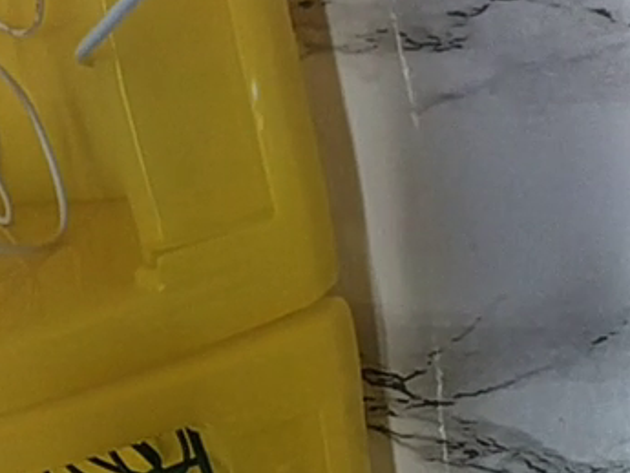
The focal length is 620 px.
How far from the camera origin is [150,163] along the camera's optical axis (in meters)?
0.080

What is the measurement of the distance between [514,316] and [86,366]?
0.079m

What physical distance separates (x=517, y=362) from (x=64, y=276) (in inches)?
3.45

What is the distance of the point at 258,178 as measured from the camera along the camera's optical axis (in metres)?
0.085

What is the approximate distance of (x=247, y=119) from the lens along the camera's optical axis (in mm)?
83

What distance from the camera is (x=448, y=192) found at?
0.112 metres

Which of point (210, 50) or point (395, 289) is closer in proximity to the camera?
point (210, 50)

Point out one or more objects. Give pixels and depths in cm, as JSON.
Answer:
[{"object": "yellow bin", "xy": [192, 234], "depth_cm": 8.3}]

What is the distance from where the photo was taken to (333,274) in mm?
96

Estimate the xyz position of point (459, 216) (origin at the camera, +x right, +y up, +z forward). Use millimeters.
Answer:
(27, 4, 113)

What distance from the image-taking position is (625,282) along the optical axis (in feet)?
0.341

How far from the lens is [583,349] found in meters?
0.112

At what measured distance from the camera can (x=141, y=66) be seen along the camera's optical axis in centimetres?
7.7

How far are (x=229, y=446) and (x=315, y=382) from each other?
0.056ft

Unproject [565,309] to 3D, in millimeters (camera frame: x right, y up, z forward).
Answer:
(48, -14, 111)

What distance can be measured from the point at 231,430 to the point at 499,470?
0.234 ft

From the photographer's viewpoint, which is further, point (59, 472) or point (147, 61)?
point (59, 472)

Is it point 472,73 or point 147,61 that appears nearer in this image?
point 147,61
